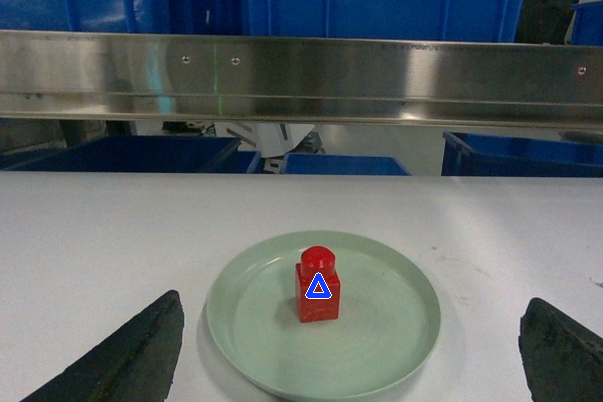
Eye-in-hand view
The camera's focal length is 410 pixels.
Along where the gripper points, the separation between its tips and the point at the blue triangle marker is sixteen centimetres.
